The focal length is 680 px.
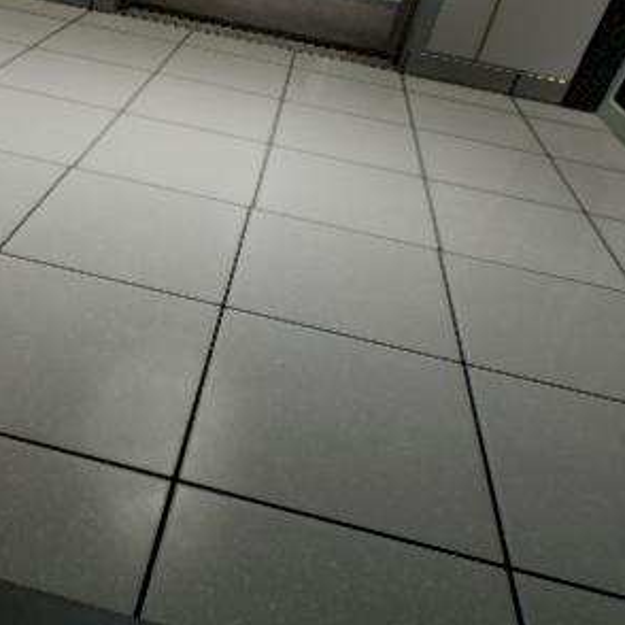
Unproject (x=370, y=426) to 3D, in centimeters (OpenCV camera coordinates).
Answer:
(9, 20, 123)

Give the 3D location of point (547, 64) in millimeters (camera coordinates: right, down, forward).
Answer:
(993, -1089, 3413)

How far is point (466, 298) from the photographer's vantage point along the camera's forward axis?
171 centimetres

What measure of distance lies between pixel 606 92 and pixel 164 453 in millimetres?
3059

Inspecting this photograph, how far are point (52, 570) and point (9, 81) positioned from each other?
1.93 m

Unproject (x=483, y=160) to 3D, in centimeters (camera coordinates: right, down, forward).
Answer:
(56, -52, 260)

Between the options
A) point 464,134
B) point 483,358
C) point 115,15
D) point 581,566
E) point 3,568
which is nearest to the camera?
point 3,568

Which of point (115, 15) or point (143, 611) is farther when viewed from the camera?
point (115, 15)

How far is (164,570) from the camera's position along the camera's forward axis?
33.9 inches

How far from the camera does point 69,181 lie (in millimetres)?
1712

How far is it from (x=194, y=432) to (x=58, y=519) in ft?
0.92

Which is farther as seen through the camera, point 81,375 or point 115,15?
point 115,15

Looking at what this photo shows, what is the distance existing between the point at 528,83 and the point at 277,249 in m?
2.21

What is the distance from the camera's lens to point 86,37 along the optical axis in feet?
9.34

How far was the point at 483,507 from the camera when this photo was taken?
1.14 m

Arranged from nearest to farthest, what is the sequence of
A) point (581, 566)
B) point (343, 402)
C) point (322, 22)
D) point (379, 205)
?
point (581, 566)
point (343, 402)
point (379, 205)
point (322, 22)

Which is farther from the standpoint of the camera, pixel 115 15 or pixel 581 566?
pixel 115 15

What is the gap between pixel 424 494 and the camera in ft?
3.70

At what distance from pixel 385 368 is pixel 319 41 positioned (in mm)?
2697

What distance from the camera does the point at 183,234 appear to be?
1.63 metres

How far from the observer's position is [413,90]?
3208 millimetres

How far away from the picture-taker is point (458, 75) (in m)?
3.42

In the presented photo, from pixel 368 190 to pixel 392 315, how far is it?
68cm
